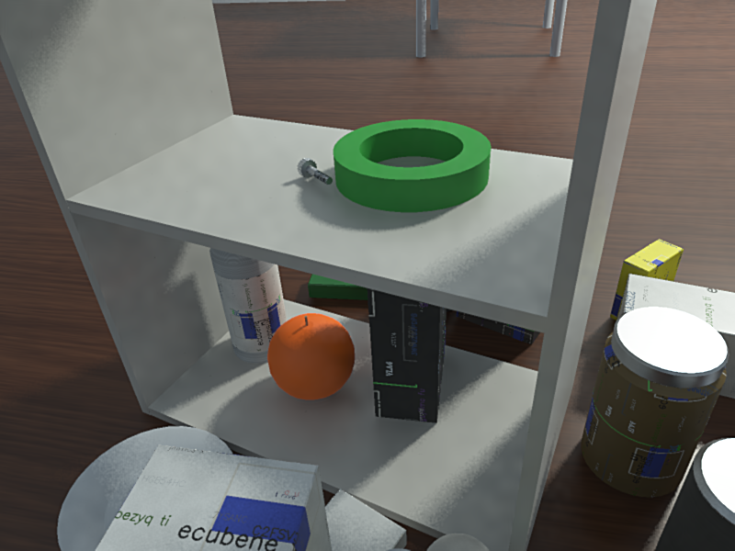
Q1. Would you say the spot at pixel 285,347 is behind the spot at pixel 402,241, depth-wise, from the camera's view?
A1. Yes

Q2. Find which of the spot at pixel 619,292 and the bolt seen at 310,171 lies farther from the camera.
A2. spot at pixel 619,292

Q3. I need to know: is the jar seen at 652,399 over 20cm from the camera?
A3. Yes

